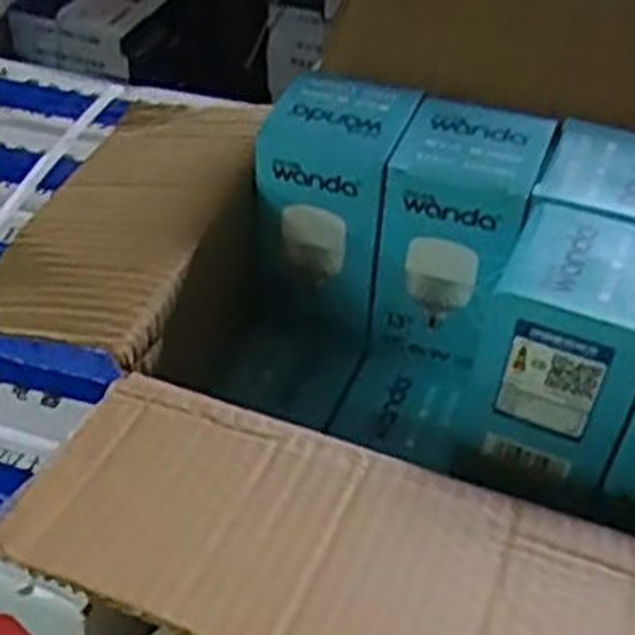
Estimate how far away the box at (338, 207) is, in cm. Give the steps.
Opposite edges: (349, 78), (291, 316)
True span ≈ 14.1 cm
Span in the image = √((349 − 291)² + (316 − 78)²) = 245 px
Focal length ≈ 1000 px
Depth = focal length × true span ÷ span in the image = 1000 × 14.1 ÷ 245 = 57.6 cm
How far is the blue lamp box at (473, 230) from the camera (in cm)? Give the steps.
Opposite edges: (489, 108), (401, 349)
True span ≈ 14.3 cm
Span in the image = √((489 − 401)² + (349 − 108)²) = 257 px
Depth = focal length × true span ÷ span in the image = 1000 × 14.3 ÷ 257 = 55.6 cm
